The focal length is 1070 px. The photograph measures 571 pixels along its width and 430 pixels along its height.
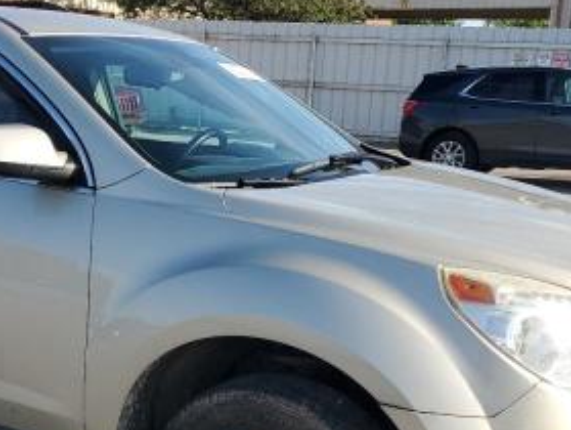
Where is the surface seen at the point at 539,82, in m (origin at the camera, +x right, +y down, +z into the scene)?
(3.42, -1.77, 15.45)

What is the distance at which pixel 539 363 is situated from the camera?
2.71m

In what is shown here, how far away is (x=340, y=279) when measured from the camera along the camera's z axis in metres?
2.85

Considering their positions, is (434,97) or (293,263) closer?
(293,263)

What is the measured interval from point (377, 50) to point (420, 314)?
20.2 meters

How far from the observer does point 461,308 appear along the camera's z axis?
2.75 m

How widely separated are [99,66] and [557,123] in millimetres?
12260

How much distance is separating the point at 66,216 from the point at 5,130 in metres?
0.32

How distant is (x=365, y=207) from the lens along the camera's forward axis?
3224mm

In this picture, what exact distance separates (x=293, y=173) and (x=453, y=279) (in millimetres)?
1005

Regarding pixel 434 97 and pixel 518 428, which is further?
pixel 434 97

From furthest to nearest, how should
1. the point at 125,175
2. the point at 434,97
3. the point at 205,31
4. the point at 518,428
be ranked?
the point at 205,31 > the point at 434,97 > the point at 125,175 > the point at 518,428

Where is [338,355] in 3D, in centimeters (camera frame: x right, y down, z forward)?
(14, 36, 278)

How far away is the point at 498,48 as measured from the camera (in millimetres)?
21548

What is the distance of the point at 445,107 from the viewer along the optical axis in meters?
15.7

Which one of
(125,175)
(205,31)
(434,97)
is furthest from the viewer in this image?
(205,31)

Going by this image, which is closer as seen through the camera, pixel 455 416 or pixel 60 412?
pixel 455 416

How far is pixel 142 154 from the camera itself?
3.32 meters

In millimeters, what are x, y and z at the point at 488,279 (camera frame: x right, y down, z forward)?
(508, 167, 2793)

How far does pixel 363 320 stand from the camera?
277cm

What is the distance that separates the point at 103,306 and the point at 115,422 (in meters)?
0.36

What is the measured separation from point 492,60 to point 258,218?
19207mm

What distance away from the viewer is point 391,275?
2.83 meters
